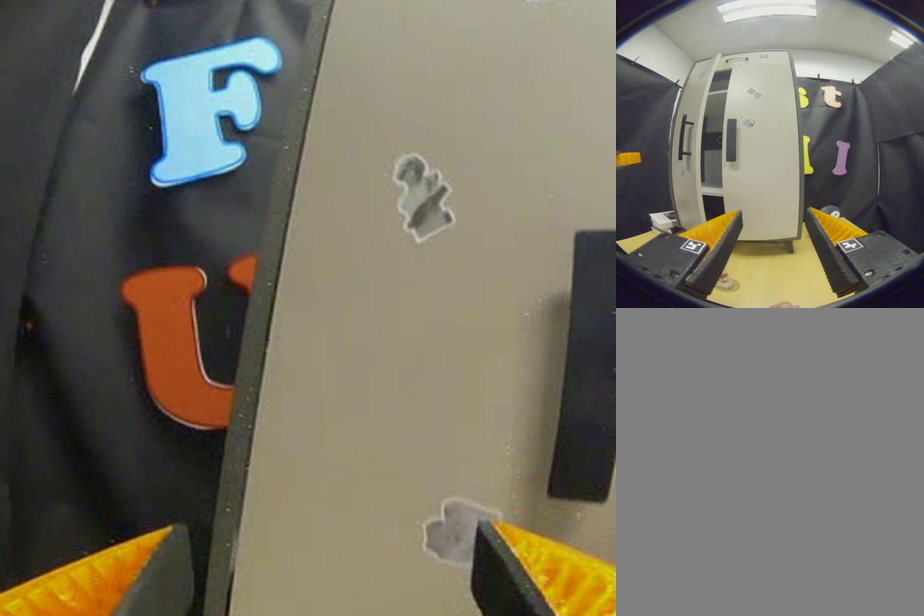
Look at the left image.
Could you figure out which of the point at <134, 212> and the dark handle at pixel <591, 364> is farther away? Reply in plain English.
When the point at <134, 212> and the dark handle at pixel <591, 364> are compared by camera distance, the farther is the point at <134, 212>.
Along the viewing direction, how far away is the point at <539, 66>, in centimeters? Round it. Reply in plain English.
Measured from the camera, the point at <539, 66> is 33 centimeters away.
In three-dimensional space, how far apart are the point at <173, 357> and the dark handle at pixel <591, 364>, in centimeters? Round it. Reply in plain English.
Between the point at <173, 357> and the dark handle at pixel <591, 364>, the distance is 76 centimeters.
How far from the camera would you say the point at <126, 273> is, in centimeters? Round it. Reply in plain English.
From the lens, the point at <126, 273> is about 97 centimeters away.
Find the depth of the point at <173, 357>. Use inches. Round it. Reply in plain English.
The camera sees the point at <173, 357> at a depth of 37 inches.
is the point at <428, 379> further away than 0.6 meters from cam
No
